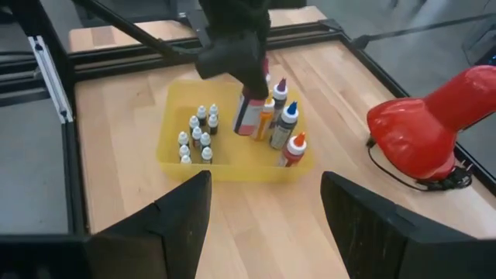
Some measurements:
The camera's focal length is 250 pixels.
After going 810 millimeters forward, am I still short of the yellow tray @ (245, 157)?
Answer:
No.
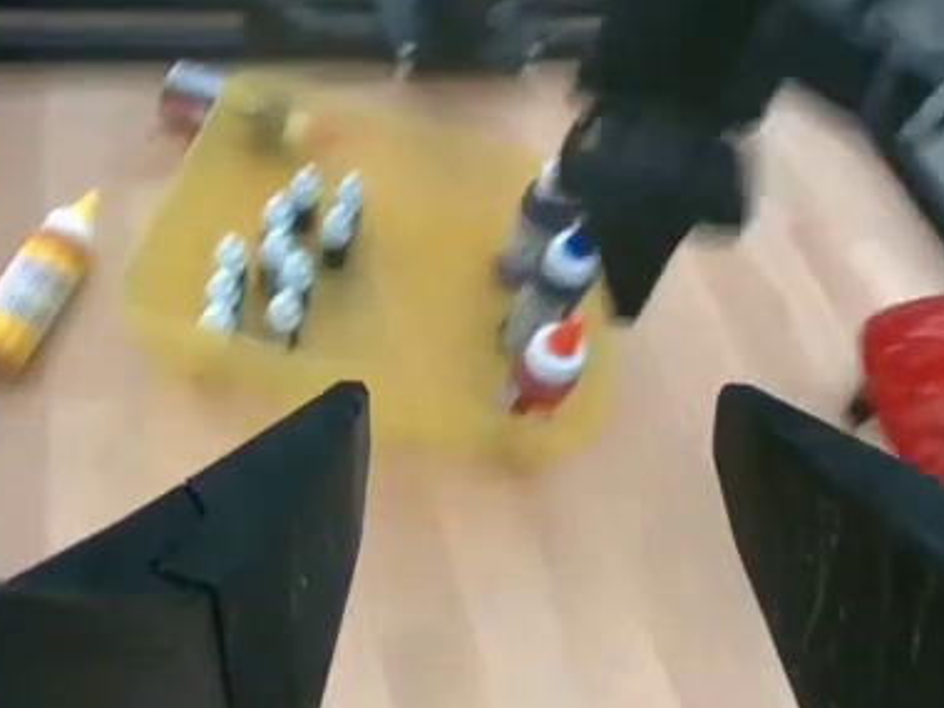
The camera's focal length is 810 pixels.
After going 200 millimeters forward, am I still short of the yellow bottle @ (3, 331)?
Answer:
Yes.
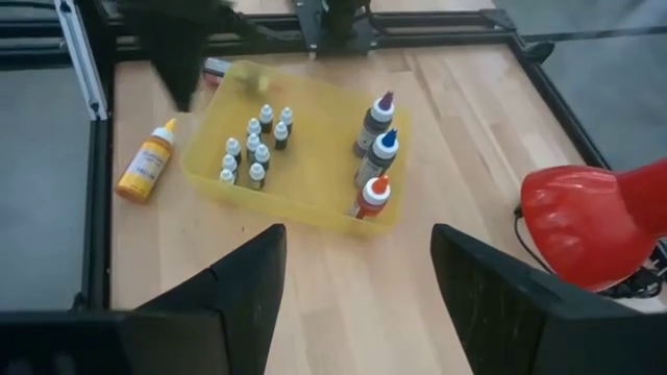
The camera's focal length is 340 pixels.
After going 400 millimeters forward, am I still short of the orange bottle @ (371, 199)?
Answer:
No.
